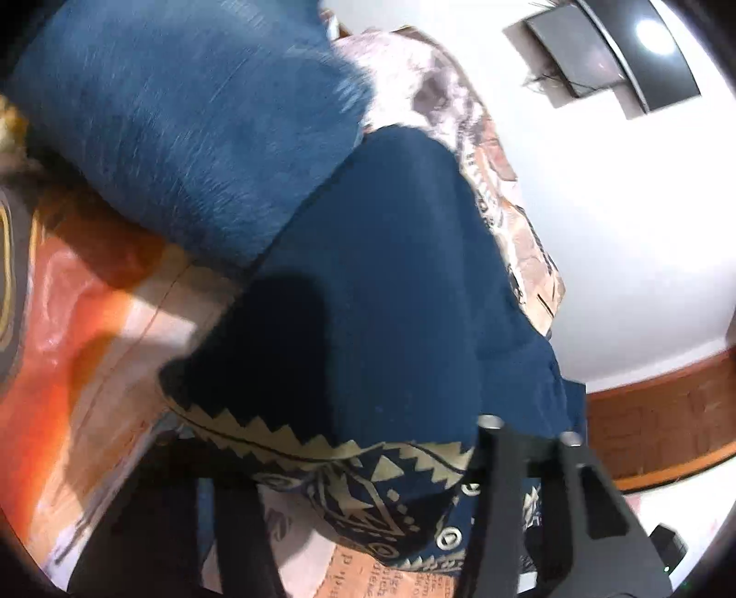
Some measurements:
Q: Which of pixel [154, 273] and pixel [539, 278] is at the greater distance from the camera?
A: pixel [539, 278]
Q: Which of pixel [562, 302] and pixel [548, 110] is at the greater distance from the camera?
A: pixel [562, 302]
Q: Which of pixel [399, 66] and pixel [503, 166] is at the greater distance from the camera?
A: pixel [503, 166]
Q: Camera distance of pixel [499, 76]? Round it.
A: 80 centimeters
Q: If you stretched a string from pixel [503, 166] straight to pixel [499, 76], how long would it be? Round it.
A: 74 centimeters
